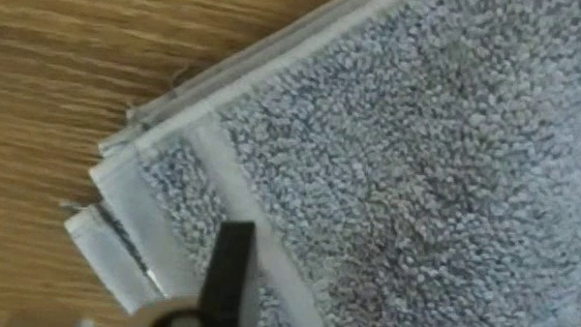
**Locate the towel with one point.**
482,99

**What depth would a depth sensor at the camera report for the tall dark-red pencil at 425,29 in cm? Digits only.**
can't see any tall dark-red pencil

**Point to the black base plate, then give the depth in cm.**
no black base plate visible

